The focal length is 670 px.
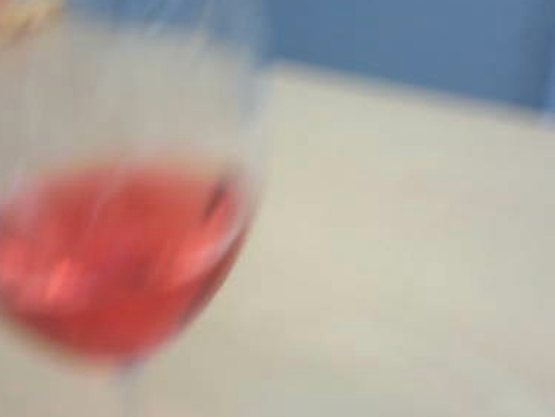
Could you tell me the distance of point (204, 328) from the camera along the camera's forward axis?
354 mm

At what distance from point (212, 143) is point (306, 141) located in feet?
0.309

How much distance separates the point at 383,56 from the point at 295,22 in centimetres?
33.8

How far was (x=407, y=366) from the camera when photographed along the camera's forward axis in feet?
1.105

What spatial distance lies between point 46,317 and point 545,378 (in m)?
0.271

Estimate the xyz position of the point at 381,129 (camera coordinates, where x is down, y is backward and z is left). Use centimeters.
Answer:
(-7.6, -65.1, -10.1)

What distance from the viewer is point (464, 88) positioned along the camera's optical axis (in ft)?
6.710

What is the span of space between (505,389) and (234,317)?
0.466ft

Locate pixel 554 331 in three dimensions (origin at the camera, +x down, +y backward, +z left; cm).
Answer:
(6.7, -36.8, -15.1)

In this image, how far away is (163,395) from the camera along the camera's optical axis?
308mm

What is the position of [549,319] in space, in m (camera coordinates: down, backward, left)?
(0.062, -0.378, -0.153)

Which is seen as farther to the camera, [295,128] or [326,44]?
[326,44]

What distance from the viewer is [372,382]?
1.063 feet

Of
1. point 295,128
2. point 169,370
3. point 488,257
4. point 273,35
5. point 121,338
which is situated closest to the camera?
point 121,338

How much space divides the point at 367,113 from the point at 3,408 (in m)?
0.488

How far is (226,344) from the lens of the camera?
1.126ft

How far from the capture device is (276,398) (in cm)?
31.0

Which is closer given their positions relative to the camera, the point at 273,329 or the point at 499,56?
the point at 273,329

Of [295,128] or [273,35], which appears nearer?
[295,128]

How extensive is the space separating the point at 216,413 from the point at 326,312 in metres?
0.099

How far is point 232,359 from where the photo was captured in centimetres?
33.3

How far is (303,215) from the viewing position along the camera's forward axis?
478 millimetres

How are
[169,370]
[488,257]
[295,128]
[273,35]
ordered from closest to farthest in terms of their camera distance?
[169,370], [488,257], [295,128], [273,35]
